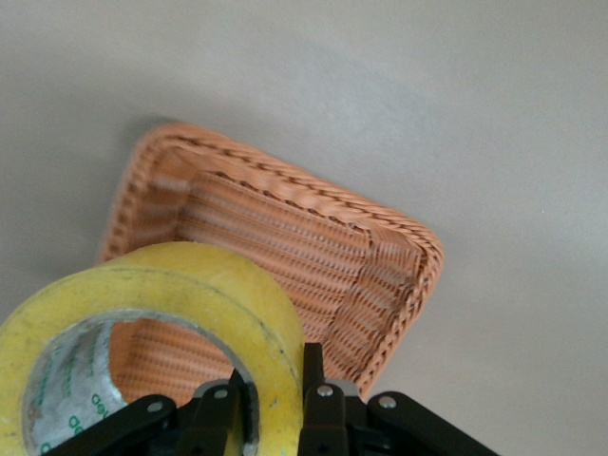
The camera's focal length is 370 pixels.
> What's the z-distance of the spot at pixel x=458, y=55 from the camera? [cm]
It's 29.4 centimeters away.
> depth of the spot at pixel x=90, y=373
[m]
0.154 meters or so.
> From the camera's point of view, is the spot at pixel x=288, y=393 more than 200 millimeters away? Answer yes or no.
No
